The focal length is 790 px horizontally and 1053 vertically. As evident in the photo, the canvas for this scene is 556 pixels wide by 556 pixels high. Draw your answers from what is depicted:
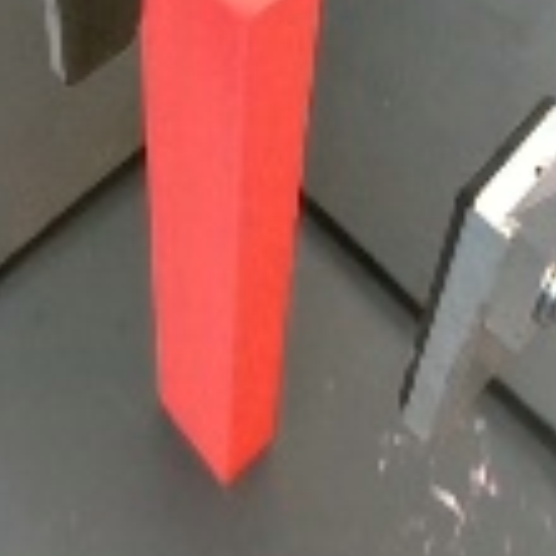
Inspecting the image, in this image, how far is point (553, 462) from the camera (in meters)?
0.302

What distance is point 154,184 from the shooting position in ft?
0.760

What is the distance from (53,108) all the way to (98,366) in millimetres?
86

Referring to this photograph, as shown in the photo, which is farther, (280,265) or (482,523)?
(482,523)

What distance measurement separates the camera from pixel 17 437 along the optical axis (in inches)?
11.29

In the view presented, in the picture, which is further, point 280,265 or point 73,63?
point 280,265

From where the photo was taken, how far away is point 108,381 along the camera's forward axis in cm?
30.3

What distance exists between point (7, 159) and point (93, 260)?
0.047 metres

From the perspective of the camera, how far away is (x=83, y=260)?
33.3 centimetres

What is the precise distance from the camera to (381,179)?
33.2 centimetres

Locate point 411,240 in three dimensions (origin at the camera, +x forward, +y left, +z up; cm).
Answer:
(32.4, -5.3, 1.1)

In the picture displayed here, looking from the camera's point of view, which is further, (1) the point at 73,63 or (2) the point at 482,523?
(2) the point at 482,523

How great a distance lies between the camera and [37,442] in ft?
0.941

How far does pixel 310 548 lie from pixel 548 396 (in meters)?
0.097

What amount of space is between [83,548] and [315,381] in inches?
4.00

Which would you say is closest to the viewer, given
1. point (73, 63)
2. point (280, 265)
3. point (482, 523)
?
point (73, 63)

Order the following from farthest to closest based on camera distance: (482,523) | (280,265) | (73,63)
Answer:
(482,523)
(280,265)
(73,63)

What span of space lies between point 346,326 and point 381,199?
0.041m

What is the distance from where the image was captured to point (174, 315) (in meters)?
0.258

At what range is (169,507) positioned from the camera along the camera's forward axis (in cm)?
27.8

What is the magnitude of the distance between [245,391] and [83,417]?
0.240 ft

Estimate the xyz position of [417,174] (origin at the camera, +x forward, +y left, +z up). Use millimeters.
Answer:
(326, -55, 30)

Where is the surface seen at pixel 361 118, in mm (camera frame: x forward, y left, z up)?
(339, -34, 49)
